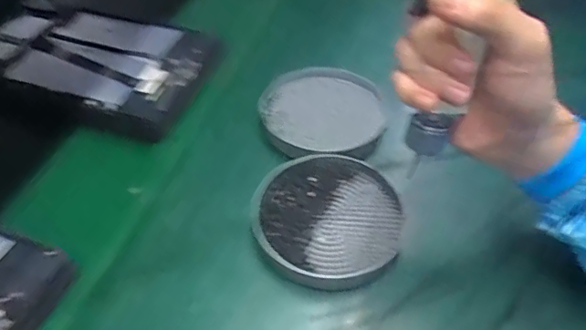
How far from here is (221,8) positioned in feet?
2.361

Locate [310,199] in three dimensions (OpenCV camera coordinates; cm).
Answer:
(1.4, 2.7, 40.6)

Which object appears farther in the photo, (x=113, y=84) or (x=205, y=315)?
(x=113, y=84)

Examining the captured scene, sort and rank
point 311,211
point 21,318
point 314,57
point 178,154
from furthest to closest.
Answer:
1. point 314,57
2. point 178,154
3. point 311,211
4. point 21,318

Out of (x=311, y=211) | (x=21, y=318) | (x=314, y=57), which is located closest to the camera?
(x=21, y=318)

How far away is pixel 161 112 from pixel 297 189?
0.151 m

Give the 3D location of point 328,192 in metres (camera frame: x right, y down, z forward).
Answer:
(0.028, 0.022, 0.410)

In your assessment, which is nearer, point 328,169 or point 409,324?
point 409,324

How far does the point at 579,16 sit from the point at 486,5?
44.3 centimetres

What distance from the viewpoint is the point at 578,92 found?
2.316ft

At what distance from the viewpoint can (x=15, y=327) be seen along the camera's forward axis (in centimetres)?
32.9

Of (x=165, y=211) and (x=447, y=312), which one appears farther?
(x=165, y=211)

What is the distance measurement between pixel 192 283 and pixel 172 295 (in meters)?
0.016

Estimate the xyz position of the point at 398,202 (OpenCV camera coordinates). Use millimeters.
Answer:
(84, 30, 403)

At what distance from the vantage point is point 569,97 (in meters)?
0.715

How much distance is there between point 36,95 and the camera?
49.3 centimetres

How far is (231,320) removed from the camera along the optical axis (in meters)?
0.349

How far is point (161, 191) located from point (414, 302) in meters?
0.220

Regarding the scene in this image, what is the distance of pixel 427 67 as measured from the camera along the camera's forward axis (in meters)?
0.281

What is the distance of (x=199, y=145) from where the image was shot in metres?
0.465

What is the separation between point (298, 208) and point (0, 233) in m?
0.226

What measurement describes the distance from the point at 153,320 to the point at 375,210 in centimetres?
18.1

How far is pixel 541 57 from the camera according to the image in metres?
0.263
